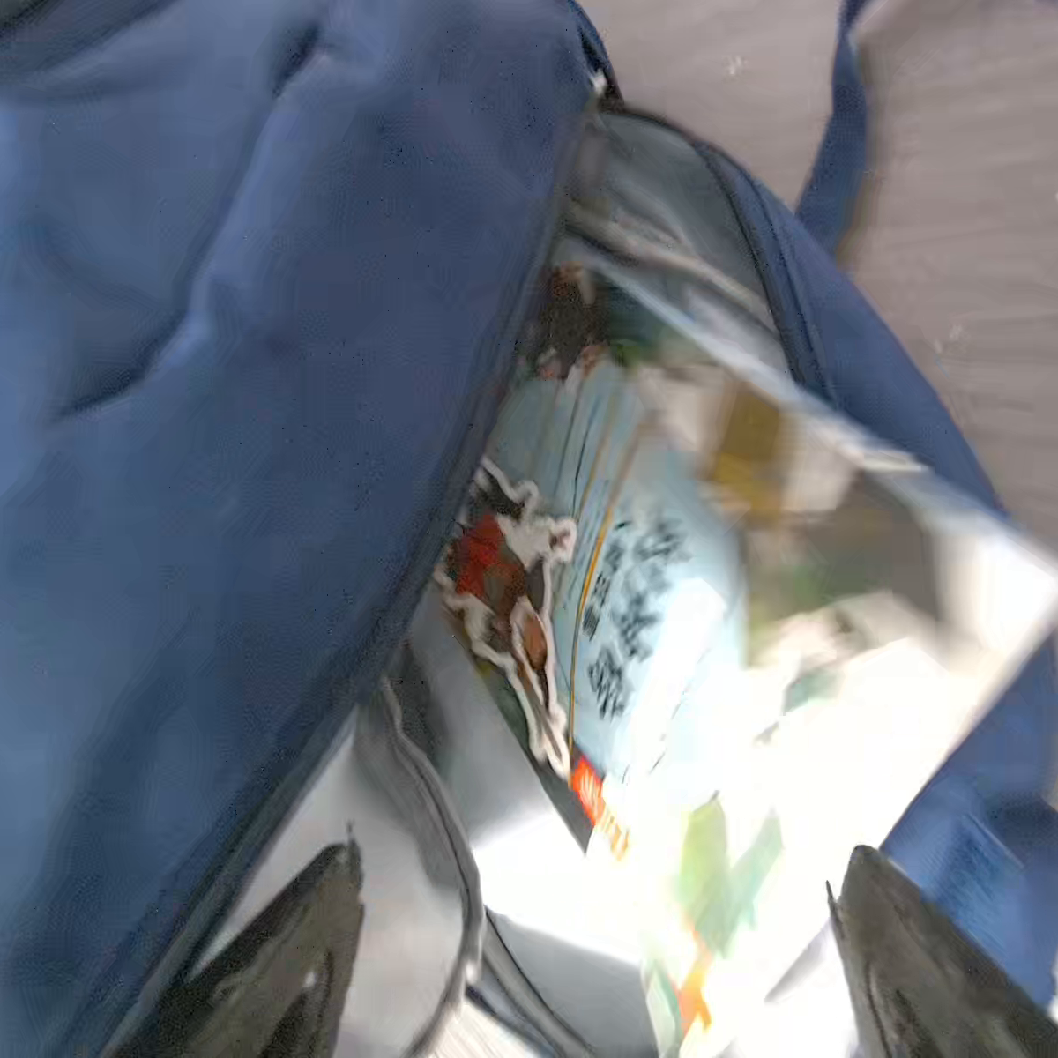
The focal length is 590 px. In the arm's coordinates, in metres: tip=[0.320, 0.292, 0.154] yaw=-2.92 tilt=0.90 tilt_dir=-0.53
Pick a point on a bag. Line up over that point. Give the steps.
Bag: pixel (171, 236)
Where the gripper would land: (885, 722)
Offset right in the image ≈ -0.069 m
Offset up in the image ≈ 0.106 m
Image right, in the arm's axes = (cos(yaw), sin(yaw)) = (cos(-2.92), sin(-2.92)) = (-0.976, -0.220)
Image up, in the arm's axes = (-sin(yaw), cos(yaw)) = (0.220, -0.976)
Move = offset right × image right + offset up × image up = -0.069 × (-0.976, -0.220) + 0.106 × (0.220, -0.976) = (0.091, -0.088) m
New position = tip + move = (0.320, 0.292) + (0.091, -0.088) = (0.411, 0.204) m
Distance to move = √(0.091² + (-0.088)²) = 0.127 m
Lined up to begin with (within 0.02 m)? 0.127 ≥ 0.02, so no
